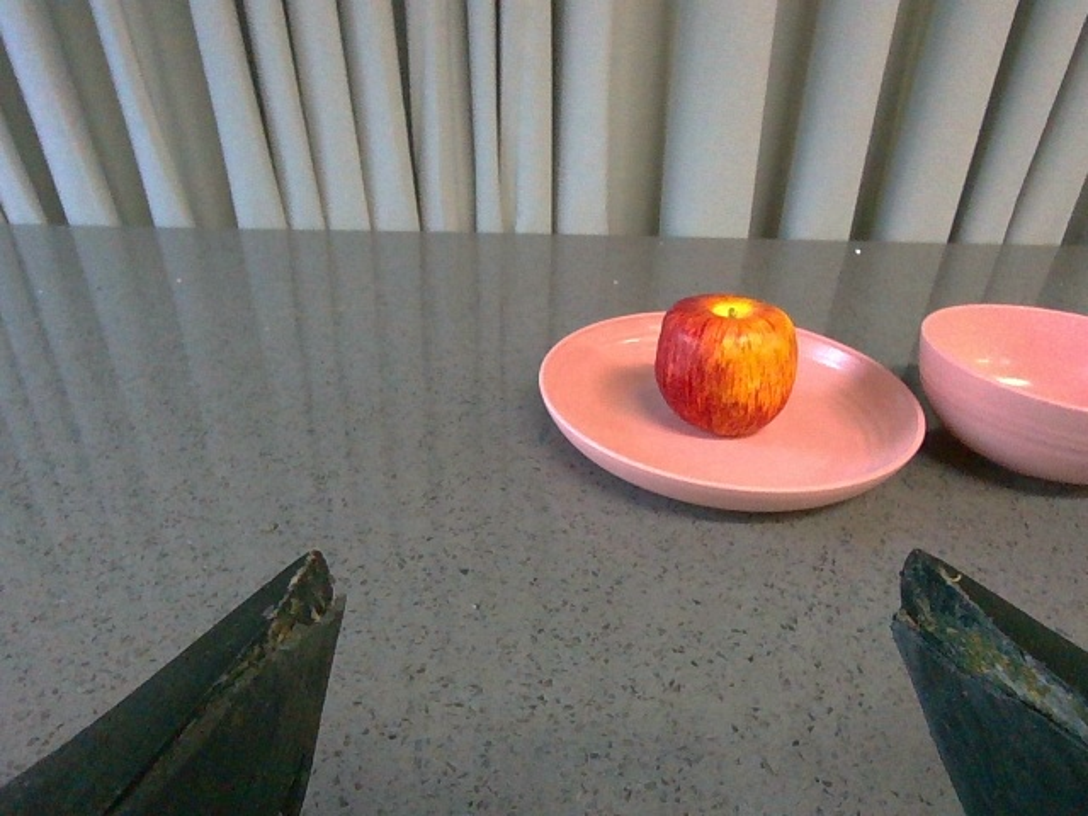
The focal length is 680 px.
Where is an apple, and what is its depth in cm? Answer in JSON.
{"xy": [726, 347], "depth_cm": 31.7}
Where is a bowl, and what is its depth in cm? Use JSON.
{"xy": [988, 386], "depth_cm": 29.3}
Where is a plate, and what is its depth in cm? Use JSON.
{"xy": [847, 429], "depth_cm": 35.7}
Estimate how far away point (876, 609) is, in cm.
25.4
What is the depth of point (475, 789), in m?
0.19
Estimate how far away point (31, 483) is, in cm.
31.3
